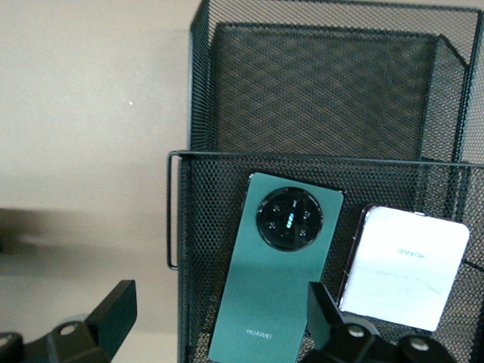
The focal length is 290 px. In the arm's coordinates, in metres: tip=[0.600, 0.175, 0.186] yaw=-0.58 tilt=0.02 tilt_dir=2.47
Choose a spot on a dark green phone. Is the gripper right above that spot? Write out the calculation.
Dark green phone: pixel (272, 280)
Where the gripper would land: (229, 256)
Offset right in the image ≈ 0.031 m
Offset up in the image ≈ -0.020 m
Image right, in the arm's axes = (cos(yaw), sin(yaw)) = (cos(-0.58), sin(-0.58)) = (0.836, -0.548)
Image up, in the arm's axes = (-sin(yaw), cos(yaw)) = (0.548, 0.836)
Move = offset right · image right + offset up · image up = 0.031 · (0.836, -0.548) + (-0.020) · (0.548, 0.836) = (0.015, -0.034) m
New position = tip + move = (0.600, 0.175) + (0.015, -0.034) = (0.615, 0.141) m
Length of the move = √(0.015² + (-0.034)²) = 0.037 m
Lined up (within 0.02 m)? 0.037 ≥ 0.02, so no
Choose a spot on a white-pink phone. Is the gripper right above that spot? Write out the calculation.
White-pink phone: pixel (404, 267)
Where the gripper would land: (229, 256)
Offset right in the image ≈ 0.127 m
Offset up in the image ≈ -0.009 m
Image right, in the arm's axes = (cos(yaw), sin(yaw)) = (cos(-0.58), sin(-0.58)) = (0.836, -0.548)
Image up, in the arm's axes = (-sin(yaw), cos(yaw)) = (0.548, 0.836)
Move = offset right · image right + offset up · image up = 0.127 · (0.836, -0.548) + (-0.009) · (0.548, 0.836) = (0.101, -0.077) m
New position = tip + move = (0.600, 0.175) + (0.101, -0.077) = (0.701, 0.098) m
Length of the move = √(0.101² + (-0.077)²) = 0.127 m
Lined up (within 0.02 m)? 0.127 ≥ 0.02, so no
